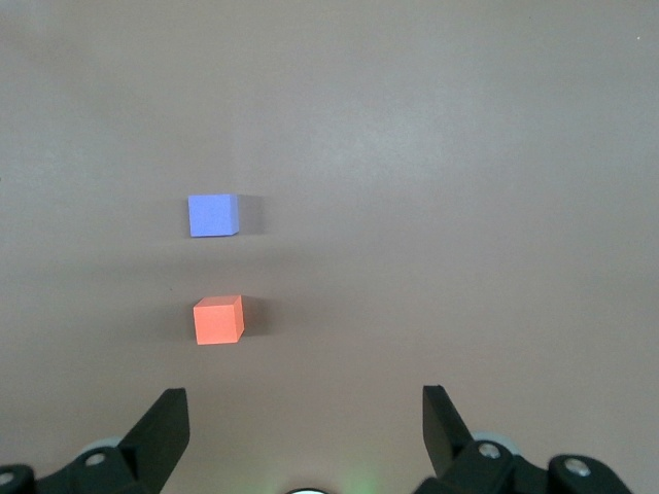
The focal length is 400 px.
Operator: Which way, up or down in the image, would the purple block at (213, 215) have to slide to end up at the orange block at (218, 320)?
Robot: down
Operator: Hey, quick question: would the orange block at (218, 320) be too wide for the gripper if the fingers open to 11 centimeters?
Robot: no
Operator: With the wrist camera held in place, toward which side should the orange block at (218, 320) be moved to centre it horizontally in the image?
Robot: right
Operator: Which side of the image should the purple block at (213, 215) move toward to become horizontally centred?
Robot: right
